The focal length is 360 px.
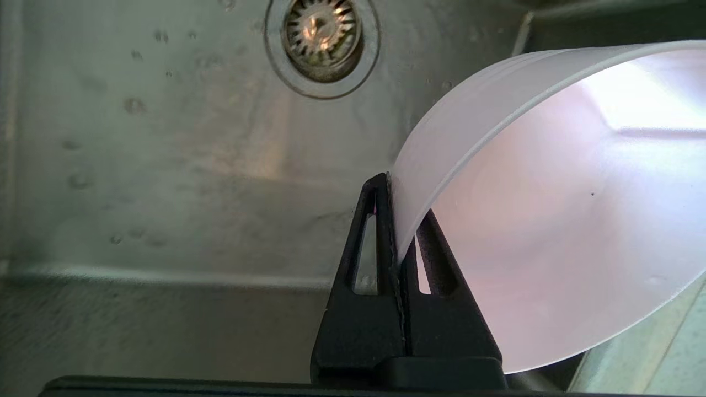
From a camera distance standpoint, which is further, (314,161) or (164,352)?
(314,161)

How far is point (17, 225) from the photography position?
11.68 inches

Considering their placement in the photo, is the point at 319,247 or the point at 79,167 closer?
the point at 79,167

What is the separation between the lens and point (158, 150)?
0.32 m

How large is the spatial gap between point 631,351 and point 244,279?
36.8 centimetres

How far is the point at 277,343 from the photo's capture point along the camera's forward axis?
1.055ft

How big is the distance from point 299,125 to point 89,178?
0.19 metres

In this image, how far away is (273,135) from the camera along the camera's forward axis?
359 millimetres

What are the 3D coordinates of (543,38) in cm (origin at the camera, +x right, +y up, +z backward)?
(21.4, 18.7, -40.3)

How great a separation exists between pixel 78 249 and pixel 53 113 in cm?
11.8

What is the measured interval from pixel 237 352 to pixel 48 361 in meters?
0.13

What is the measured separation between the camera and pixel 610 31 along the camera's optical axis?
345mm

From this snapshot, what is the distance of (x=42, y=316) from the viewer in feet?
0.92

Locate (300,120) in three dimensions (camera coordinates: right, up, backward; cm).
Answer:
(-5.5, 8.5, -36.6)

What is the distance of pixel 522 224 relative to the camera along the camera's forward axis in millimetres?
199

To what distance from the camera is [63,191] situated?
11.97 inches

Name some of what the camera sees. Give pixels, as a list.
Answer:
- pale pink bowl (551,220)
